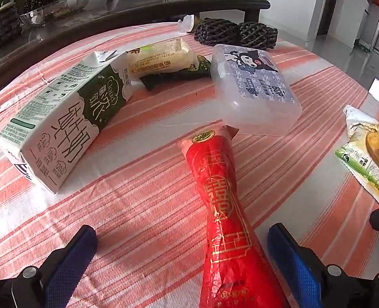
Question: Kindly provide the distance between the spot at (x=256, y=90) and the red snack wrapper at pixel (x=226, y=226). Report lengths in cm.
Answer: 10.3 cm

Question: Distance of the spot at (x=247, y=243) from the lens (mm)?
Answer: 73 mm

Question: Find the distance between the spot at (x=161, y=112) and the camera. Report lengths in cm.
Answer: 17.4 cm

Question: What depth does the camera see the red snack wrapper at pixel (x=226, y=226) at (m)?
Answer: 0.078 m

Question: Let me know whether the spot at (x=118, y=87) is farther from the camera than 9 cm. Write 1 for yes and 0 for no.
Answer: 1

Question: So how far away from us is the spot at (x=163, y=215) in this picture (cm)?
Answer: 11.5 cm

